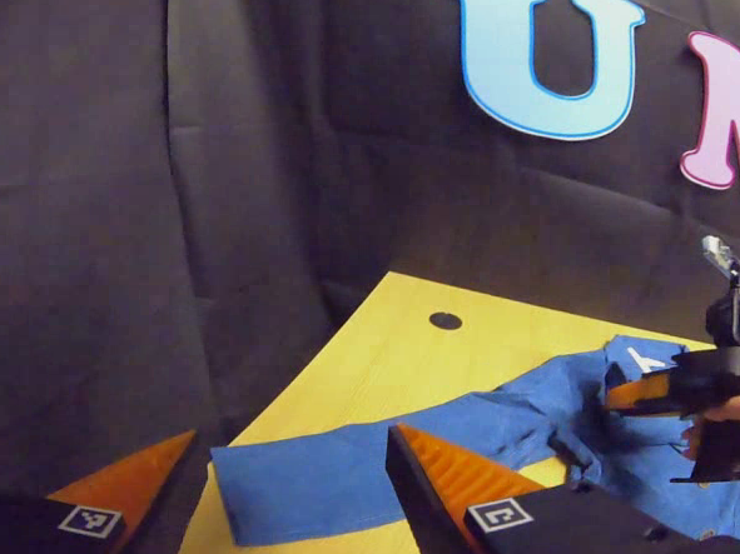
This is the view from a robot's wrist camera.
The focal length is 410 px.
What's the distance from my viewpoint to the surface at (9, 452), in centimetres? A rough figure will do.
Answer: 34 cm.
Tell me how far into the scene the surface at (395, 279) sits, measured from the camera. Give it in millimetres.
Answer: 719 mm.
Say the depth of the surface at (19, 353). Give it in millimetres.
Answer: 365 mm.
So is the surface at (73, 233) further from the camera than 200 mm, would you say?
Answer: Yep.
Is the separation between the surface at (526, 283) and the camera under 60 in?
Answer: Yep.
